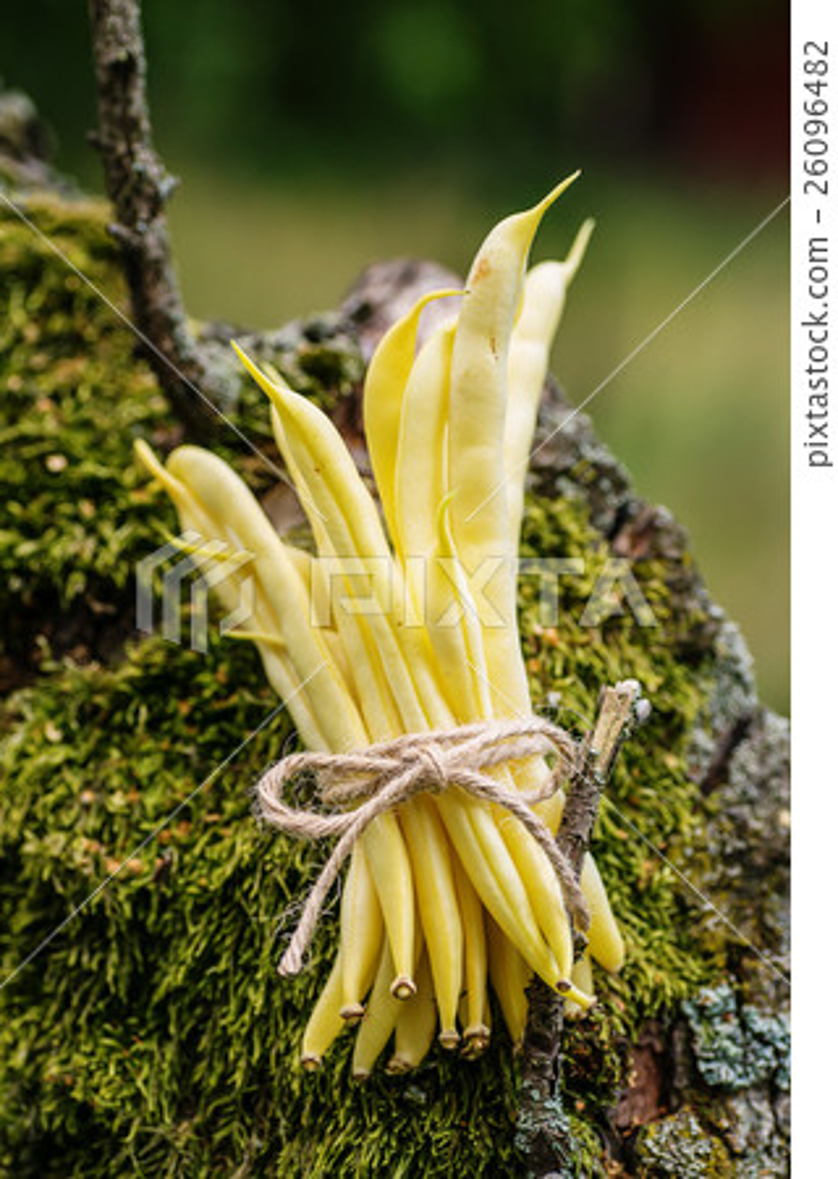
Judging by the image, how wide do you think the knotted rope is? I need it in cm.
roughly 5.2 cm

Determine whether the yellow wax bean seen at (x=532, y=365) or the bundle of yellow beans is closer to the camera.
the bundle of yellow beans

